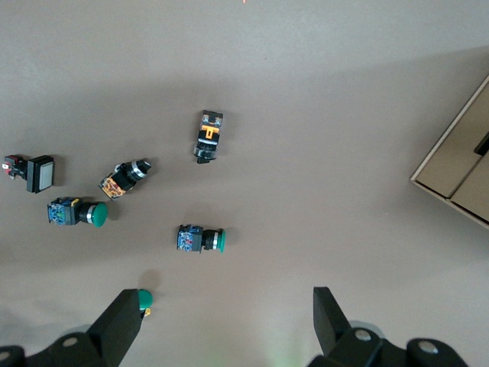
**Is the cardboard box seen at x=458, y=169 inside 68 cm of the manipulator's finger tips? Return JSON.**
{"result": true}

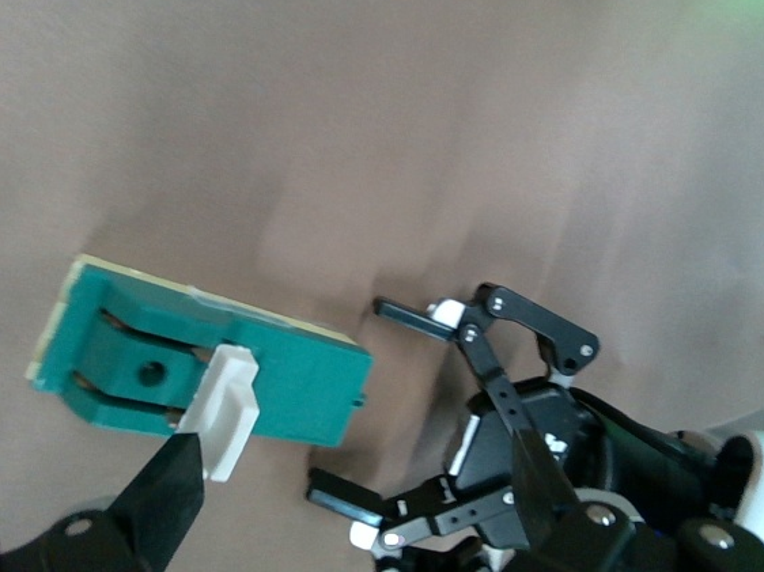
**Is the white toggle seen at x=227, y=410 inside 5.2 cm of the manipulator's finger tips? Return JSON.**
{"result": true}

